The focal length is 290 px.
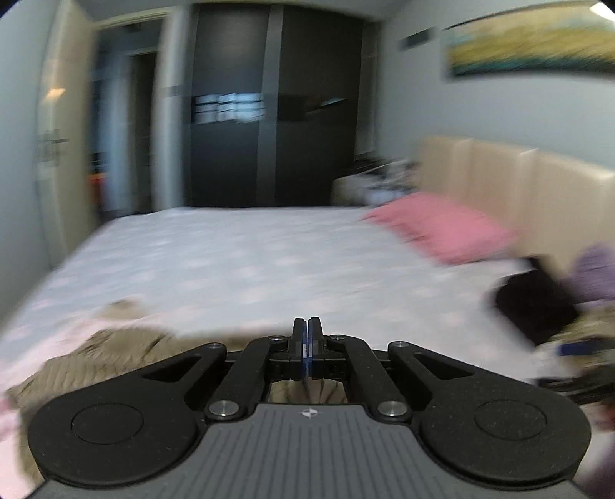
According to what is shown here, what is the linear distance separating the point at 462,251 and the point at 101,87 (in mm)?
4169

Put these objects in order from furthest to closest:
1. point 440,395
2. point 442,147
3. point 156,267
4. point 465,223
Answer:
point 442,147
point 465,223
point 156,267
point 440,395

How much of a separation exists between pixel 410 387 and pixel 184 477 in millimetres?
65

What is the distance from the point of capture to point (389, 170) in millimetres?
2151

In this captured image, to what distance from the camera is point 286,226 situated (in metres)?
1.314

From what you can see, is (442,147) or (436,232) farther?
(442,147)

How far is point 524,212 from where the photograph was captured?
103.7 centimetres

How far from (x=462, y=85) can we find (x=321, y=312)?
1.665 metres

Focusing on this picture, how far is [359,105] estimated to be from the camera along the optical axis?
92.16 inches

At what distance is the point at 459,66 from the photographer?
1323 mm

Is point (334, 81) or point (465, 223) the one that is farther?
point (334, 81)

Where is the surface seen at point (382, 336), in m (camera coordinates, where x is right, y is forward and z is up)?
(0.159, 0.609, -0.178)

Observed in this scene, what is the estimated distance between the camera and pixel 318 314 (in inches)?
26.75

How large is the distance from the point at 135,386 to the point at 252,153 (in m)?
2.449

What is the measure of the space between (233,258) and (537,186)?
1.300 m

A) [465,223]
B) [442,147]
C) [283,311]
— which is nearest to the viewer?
[283,311]

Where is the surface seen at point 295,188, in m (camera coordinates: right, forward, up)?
(-0.138, 2.471, 0.603)

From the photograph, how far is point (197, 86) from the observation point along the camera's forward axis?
1.955 metres

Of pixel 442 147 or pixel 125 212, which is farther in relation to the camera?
pixel 125 212

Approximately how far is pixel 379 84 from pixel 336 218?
1.715 m

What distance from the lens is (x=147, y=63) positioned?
260.4 cm

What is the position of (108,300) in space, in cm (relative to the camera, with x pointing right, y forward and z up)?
(-55.8, 63.8, -11.9)

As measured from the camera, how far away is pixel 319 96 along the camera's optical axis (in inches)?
87.63
